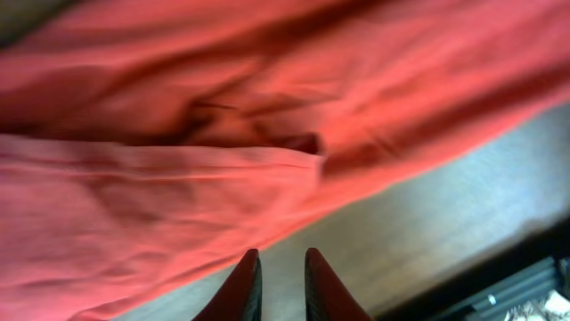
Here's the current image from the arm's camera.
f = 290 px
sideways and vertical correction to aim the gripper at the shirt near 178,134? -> That's 5.1 cm left and 2.2 cm up.
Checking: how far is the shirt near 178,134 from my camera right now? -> Estimated at 13.9 cm.
